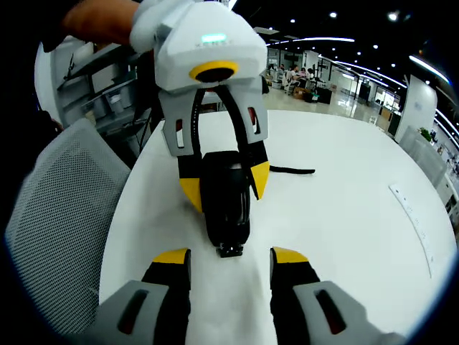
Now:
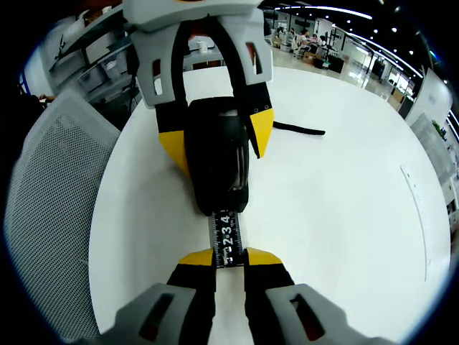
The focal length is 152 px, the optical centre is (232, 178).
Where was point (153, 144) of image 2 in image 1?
[164, 181]
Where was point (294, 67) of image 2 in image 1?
[285, 105]
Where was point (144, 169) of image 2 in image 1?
[156, 204]
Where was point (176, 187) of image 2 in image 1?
[187, 221]
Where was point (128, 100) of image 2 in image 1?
[129, 137]
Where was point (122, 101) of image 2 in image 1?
[123, 137]
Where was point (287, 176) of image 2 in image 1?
[283, 210]
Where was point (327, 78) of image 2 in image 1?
[317, 115]
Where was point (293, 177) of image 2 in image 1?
[288, 210]
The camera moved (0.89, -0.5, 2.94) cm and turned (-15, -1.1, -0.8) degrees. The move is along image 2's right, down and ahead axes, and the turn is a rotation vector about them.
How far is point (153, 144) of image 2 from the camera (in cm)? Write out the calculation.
In image 1: (164, 181)
Lens distortion: too large to triangulate
Depth ≈ 19.9 cm
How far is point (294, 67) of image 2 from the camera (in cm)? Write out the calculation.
In image 1: (285, 105)
Lens distortion: too large to triangulate
Depth ≈ 262.0 cm
